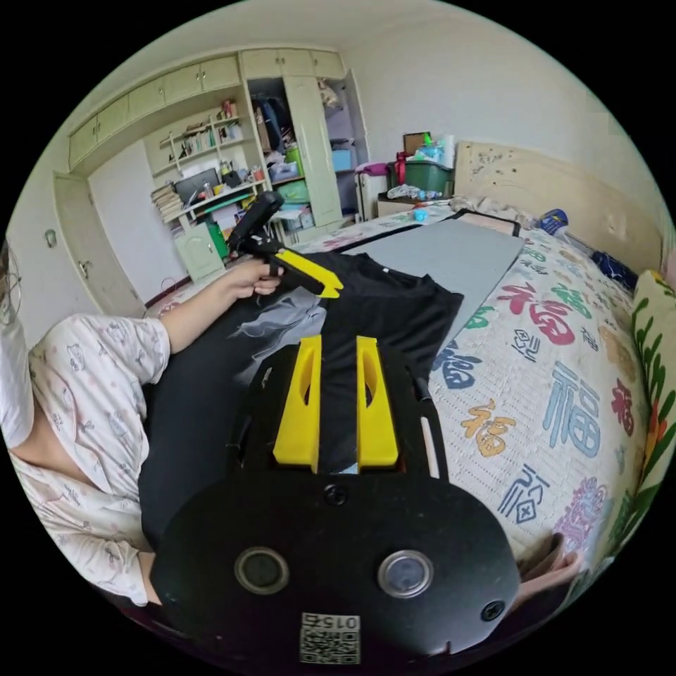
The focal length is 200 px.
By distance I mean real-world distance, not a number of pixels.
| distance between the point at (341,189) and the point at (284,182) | 3.5ft |
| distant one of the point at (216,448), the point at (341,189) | the point at (341,189) |
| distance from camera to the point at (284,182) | 7.9ft |
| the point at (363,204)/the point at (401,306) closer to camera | the point at (401,306) |
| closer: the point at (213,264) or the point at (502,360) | the point at (502,360) |
